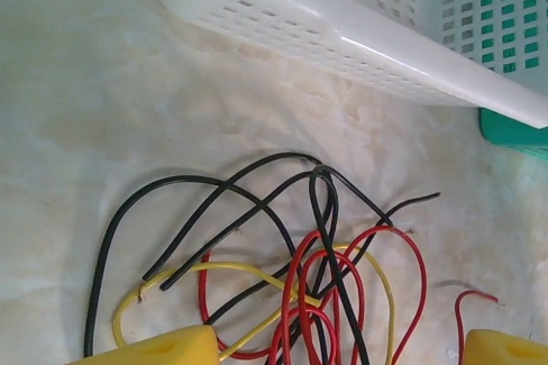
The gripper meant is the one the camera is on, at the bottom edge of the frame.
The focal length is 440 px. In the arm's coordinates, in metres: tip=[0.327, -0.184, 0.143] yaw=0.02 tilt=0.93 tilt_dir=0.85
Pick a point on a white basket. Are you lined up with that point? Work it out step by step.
White basket: at (355, 17)
Going straight down, the gripper lands at: (141, 307)
Offset right in the picture ≈ 0.023 m
Offset up in the picture ≈ 0.096 m
Picture right, in the arm's axes = (cos(yaw), sin(yaw)) = (cos(0.02), sin(0.02)) = (1.000, 0.020)
Picture up, in the arm's axes = (-sin(yaw), cos(yaw)) = (-0.020, 1.000)
Move = offset right × picture right + offset up × picture up = 0.023 × (1.000, 0.020) + 0.096 × (-0.020, 1.000) = (0.021, 0.096) m
Goal = tip + move = (0.327, -0.184) + (0.021, 0.096) = (0.348, -0.088) m
Length of the move = √(0.021² + 0.096²) = 0.098 m
Lined up (within 0.02 m)? 0.098 ≥ 0.02, so no
